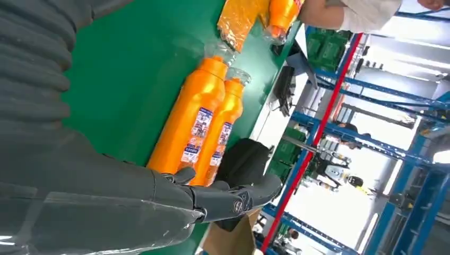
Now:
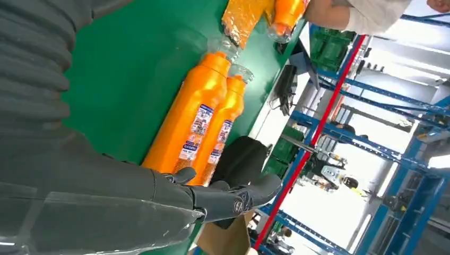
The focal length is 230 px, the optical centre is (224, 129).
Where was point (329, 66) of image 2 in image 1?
[328, 66]
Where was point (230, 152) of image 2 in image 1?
[232, 155]
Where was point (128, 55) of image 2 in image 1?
[128, 63]
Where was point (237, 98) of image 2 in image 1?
[236, 100]
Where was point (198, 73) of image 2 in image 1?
[197, 77]
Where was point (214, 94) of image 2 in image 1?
[212, 97]
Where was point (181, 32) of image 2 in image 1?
[179, 38]
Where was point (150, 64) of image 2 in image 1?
[150, 70]
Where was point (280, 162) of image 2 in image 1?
[283, 163]
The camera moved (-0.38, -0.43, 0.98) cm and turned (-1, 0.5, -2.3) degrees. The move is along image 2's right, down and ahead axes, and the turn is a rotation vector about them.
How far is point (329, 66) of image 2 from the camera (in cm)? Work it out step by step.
Same point in image 1: (328, 66)
Lens distortion: small
Without the rotation = (328, 66) rotated by (1, -0.5, 2.3) degrees = (329, 66)
Parallax in x = 329 - 329 = 0 px, too small to triangulate
Estimated depth ≈ 265.8 cm
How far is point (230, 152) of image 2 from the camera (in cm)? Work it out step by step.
Same point in image 1: (232, 155)
Lens distortion: small
Without the rotation = (232, 155) rotated by (1, -0.5, 2.3) degrees = (229, 151)
Parallax in x = 229 - 230 = -1 px, too small to triangulate
Estimated depth ≈ 66.3 cm
